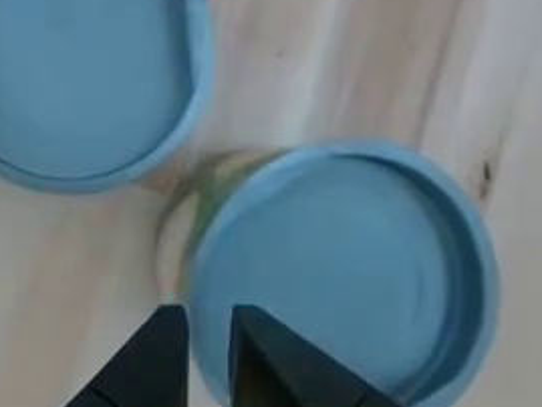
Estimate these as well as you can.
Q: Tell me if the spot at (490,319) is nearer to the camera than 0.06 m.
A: No
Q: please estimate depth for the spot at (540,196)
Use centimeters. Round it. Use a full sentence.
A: The spot at (540,196) appears at a camera distance of 21 cm.
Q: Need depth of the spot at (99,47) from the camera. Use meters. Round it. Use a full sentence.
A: The distance between the lens and the spot at (99,47) is 0.14 m.
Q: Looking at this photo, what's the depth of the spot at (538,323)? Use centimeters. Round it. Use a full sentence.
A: Along the camera's viewing axis, the spot at (538,323) is 22 cm out.
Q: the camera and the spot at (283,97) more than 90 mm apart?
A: Yes
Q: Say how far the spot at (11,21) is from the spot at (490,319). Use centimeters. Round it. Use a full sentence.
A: The spot at (11,21) and the spot at (490,319) are 12 cm apart.
